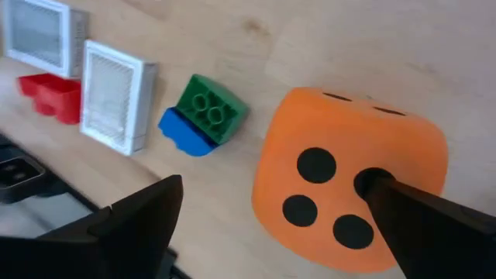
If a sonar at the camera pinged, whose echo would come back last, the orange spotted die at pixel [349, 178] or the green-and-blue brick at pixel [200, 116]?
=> the green-and-blue brick
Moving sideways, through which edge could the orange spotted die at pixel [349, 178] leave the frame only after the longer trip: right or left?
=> left
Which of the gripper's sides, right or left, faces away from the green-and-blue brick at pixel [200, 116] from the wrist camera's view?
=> right
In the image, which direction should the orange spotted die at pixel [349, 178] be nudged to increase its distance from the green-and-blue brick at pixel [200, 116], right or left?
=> right
